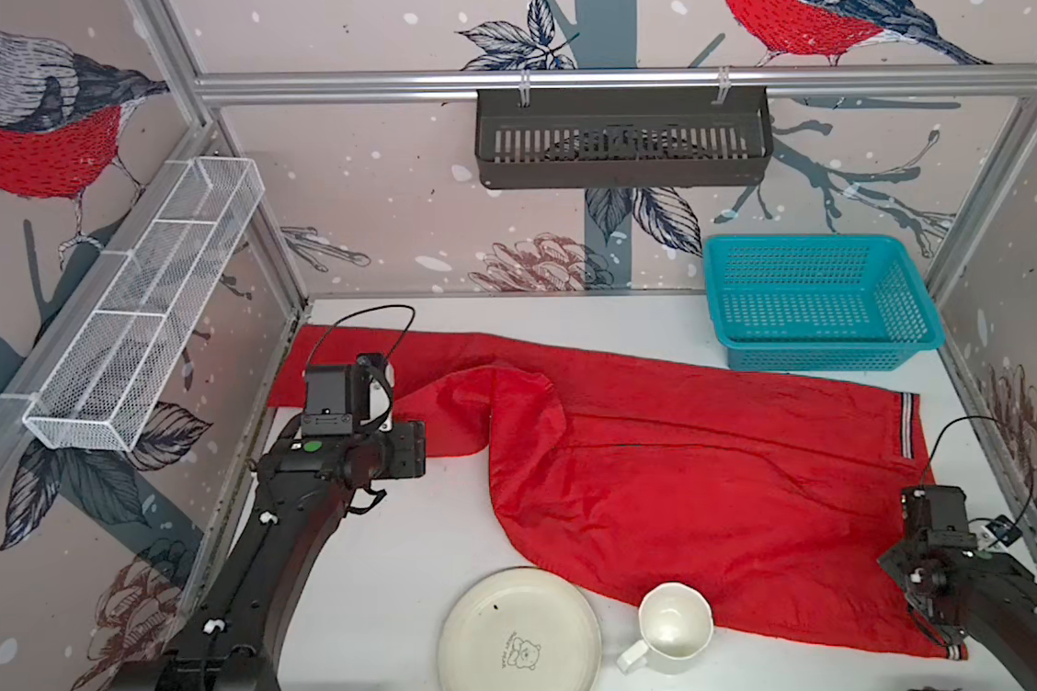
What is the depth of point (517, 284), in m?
1.290
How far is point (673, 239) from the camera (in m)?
1.224
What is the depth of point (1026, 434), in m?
1.020
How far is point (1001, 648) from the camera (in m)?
0.559
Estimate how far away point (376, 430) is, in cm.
74.4
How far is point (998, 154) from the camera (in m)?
1.040
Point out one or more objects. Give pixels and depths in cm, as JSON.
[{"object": "cream ceramic mug", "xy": [677, 620], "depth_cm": 81.7}, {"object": "teal plastic basket", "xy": [821, 300], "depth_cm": 124.0}, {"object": "cream round plate", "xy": [519, 653], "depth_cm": 83.2}]
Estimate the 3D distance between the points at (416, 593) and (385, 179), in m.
0.661
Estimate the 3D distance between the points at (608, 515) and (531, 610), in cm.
16.6
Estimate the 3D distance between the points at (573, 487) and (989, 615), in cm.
54.2
